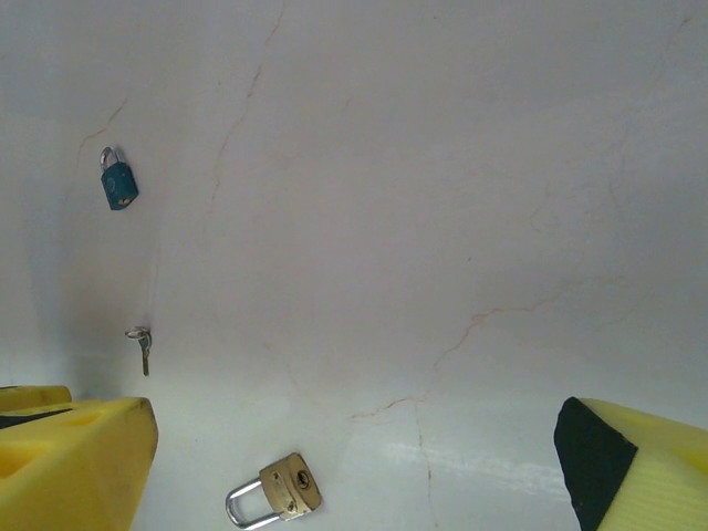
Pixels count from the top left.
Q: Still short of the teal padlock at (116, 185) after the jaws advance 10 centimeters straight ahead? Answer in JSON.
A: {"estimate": true}
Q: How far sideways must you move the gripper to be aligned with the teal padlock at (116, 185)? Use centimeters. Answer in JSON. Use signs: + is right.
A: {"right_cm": -16.2}
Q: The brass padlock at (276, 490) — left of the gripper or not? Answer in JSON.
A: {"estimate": true}
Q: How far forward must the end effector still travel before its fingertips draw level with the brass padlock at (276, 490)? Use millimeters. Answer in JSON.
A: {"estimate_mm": 82}
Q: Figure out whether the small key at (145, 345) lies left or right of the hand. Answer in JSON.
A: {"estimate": "left"}
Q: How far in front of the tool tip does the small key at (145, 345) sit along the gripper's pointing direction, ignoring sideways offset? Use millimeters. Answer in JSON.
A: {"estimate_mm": 176}
